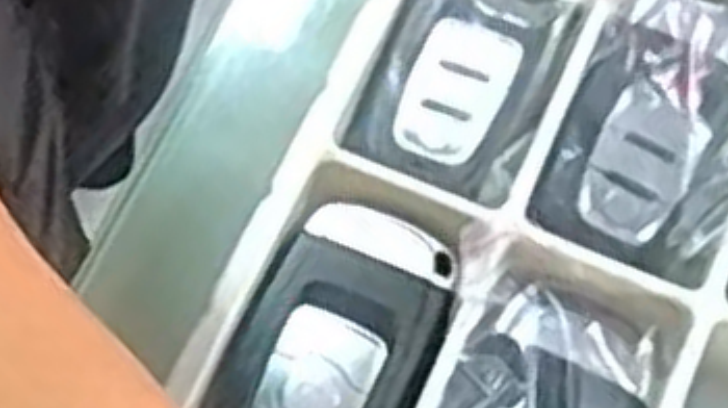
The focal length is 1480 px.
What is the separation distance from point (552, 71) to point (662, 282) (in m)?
0.06

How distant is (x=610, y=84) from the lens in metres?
0.34

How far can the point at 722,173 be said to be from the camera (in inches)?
13.22

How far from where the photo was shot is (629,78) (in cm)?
34.6

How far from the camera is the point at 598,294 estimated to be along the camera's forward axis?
325 millimetres

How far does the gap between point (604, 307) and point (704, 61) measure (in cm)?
6.5

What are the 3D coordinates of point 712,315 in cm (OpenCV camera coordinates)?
(7.4, 2.4, 32.0)

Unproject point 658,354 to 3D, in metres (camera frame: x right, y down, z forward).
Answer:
(0.064, 0.033, 0.325)

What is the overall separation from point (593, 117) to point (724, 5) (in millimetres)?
44

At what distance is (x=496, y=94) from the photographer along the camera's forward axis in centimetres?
34.8

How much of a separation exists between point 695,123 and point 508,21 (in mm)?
50

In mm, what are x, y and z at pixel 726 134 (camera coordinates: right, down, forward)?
(83, -16, 344)

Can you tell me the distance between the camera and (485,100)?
0.35 metres

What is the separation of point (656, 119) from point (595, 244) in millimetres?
35

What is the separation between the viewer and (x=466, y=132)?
34.5 centimetres

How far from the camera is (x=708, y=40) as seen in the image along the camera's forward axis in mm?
350

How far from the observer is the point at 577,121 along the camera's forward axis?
339 mm

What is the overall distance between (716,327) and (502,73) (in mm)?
77
